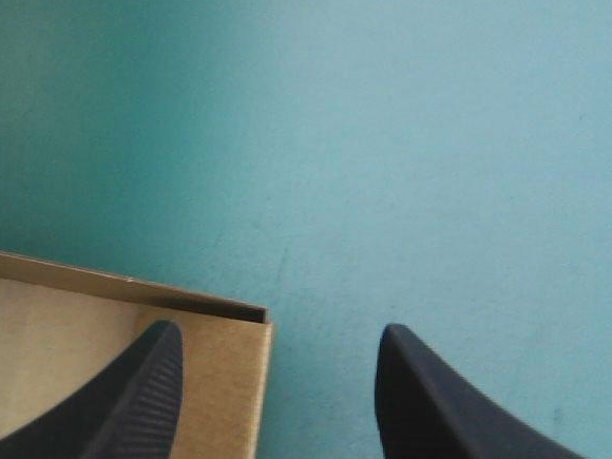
The horizontal offset in the image from the tool tip to the box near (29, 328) is sixteen centimetres to the left.
Depth-wise, along the approach, the box lies in front of the fingers by nineteen centimetres.
